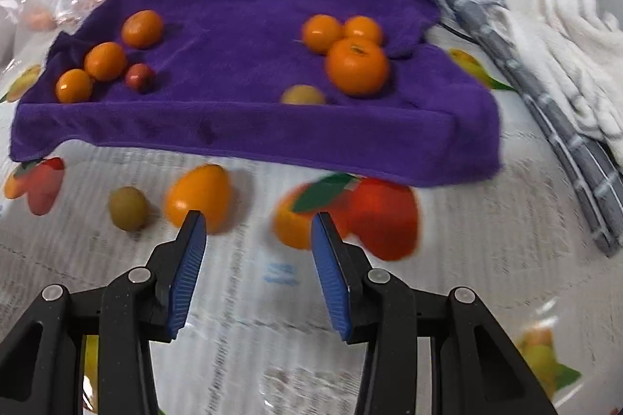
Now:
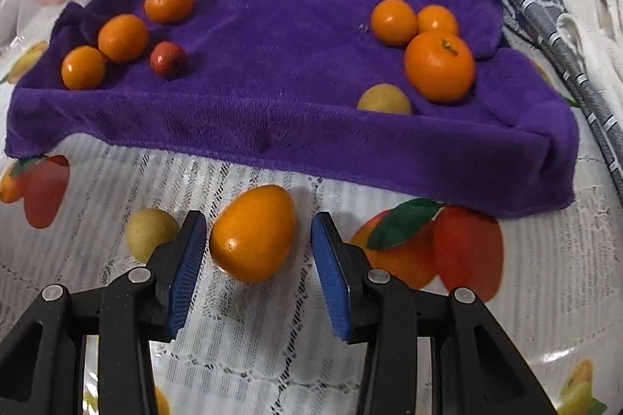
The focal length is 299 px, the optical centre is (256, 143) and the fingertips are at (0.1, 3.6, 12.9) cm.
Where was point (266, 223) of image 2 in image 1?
[205, 189]
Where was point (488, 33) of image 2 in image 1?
[409, 33]
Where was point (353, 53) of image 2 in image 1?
[288, 63]
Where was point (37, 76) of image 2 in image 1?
[35, 93]
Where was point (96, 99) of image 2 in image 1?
[85, 109]
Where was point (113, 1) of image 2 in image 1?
[97, 30]
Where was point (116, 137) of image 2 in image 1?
[101, 140]
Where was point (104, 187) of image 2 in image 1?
[92, 180]
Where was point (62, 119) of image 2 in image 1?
[58, 127]
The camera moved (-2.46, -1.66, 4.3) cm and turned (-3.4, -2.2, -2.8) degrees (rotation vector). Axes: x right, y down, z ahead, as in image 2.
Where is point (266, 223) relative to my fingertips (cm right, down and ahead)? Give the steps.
Same point in image 1: (205, 189)
Lens distortion: small
Without the rotation = (205, 189) rotated by (3.4, 2.2, 2.8) degrees = (215, 169)
Shift in y = 169 − 223 = -54 px
Pixels from centre = 169 − 143 = 26 px
Depth = (focal length × move down − pixels from centre × move ahead) / shift = (299 × (-1.66) − 26 × 4.3) / (-54) = (-496.34 − 111.8) / (-54) = -608.14 / (-54) = 11.3 cm
Right of the camera = (x − centre x) × depth / focal length = (266 − 256) × 11.3 / 299 = 0.4 cm
Down from the camera = (y − centre y) × depth / focal length = (223 − 143) × 11.3 / 299 = 3.0 cm
From the fingertips = (right, down, depth) − fingertips = (0.4, 3.0, 11.3) − (0.1, 3.6, 12.9) = (0.3, -0.6, -1.6) cm
Would the fingertips close on that exact spot? yes
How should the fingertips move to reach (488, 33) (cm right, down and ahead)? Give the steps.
Same point in image 1: (409, 33)
Lens distortion: too large to triangulate
Estimated depth ≈ 14.1 cm
Right of the camera ≈ 15.1 cm
Down from the camera ≈ -7.3 cm
From the fingertips = (right, down, depth) − fingertips = (15.1, -7.3, 14.1) − (0.1, 3.6, 12.9) = (15.0, -10.9, 1.2) cm
Would the fingertips close on that exact spot? no
